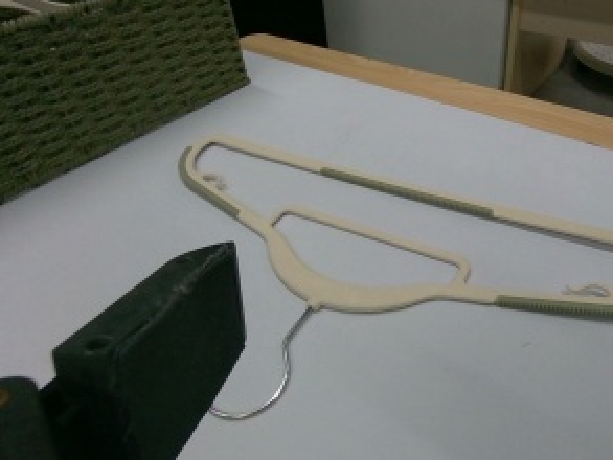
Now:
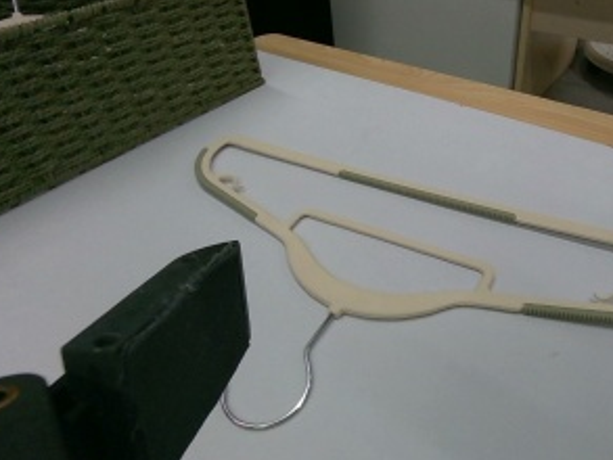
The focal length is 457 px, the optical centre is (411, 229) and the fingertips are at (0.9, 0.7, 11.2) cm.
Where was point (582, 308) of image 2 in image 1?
[554, 300]
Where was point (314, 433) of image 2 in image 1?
[294, 424]
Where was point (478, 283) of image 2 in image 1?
[454, 276]
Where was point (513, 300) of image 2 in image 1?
[487, 292]
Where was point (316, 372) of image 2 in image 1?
[294, 364]
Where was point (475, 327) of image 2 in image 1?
[452, 319]
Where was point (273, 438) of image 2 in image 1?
[251, 428]
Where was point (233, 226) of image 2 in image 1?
[216, 224]
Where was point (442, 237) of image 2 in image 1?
[420, 232]
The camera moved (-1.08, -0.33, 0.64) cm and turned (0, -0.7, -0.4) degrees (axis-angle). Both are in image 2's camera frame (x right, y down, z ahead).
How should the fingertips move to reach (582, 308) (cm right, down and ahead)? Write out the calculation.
Match in image 1: (554, 300)
Lens distortion: small
Without the rotation = (554, 300) rotated by (0, 0.7, 0.4) degrees = (560, 301)
Parallax in x = 560 - 582 = -22 px
Pixels from centre = 560 - 411 = 149 px
Depth = (focal length * move right - pixels from centre * move ahead) / parallax = (457 * (-1.08) - 149 * 0.64) / (-22) = (-493.56 - 95.36) / (-22) = -588.92 / (-22) = 26.8 cm
Right of the camera = (x - centre x) * depth / focal length = (582 - 411) * 26.8 / 457 = 10.0 cm
Down from the camera = (y - centre y) * depth / focal length = (308 - 229) * 26.8 / 457 = 4.6 cm
From the fingertips = (right, down, depth) - fingertips = (10.0, 4.6, 26.8) - (0.9, 0.7, 11.2) = (9.1, 3.9, 15.6) cm
Between the fingers? no
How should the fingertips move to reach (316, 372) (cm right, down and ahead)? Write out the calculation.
Match in image 1: (294, 364)
Lens distortion: small
Without the rotation = (294, 364) rotated by (0, 0.7, 0.4) degrees = (299, 363)
Parallax in x = 299 - 316 = -17 px
Pixels from centre = 299 - 411 = -112 px
Depth = (focal length * move right - pixels from centre * move ahead) / parallax = (457 * (-1.08) - (-112) * 0.64) / (-17) = (-493.56 - (-71.68)) / (-17) = -421.88 / (-17) = 24.8 cm
Right of the camera = (x - centre x) * depth / focal length = (316 - 411) * 24.8 / 457 = -5.2 cm
Down from the camera = (y - centre y) * depth / focal length = (372 - 229) * 24.8 / 457 = 7.8 cm
From the fingertips = (right, down, depth) - fingertips = (-5.2, 7.8, 24.8) - (0.9, 0.7, 11.2) = (-6.1, 7.1, 13.6) cm
Between the fingers? no
